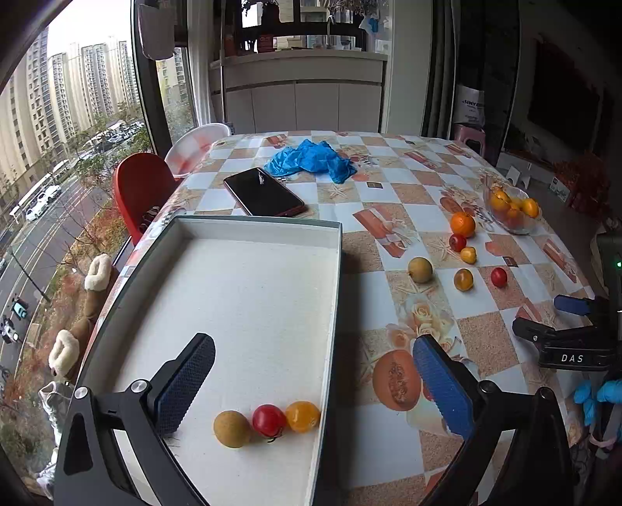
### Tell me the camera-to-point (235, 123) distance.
136.8 cm.

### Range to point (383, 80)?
118.7 cm.

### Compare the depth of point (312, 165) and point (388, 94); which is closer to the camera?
Point (312, 165).

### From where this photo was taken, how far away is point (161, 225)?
30.3 cm.

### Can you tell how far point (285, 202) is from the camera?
32.2 cm.

